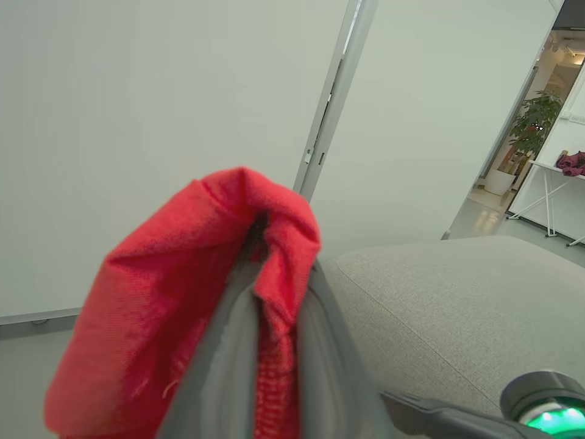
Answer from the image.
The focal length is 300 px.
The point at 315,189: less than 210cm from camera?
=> yes
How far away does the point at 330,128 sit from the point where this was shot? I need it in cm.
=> 84cm
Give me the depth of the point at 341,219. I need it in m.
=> 1.03m
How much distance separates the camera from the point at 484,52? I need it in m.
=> 1.03m
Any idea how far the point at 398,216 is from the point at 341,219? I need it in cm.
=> 31cm
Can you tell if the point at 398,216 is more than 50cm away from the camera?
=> yes
